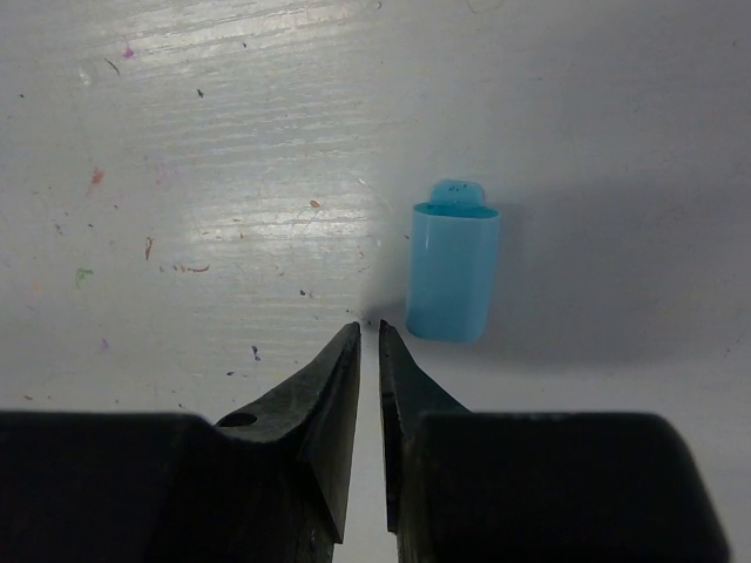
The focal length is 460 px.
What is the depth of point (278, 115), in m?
0.131
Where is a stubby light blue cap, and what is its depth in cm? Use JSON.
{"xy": [454, 237], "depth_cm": 12.4}
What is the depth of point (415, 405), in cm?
8.4
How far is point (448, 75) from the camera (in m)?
0.120
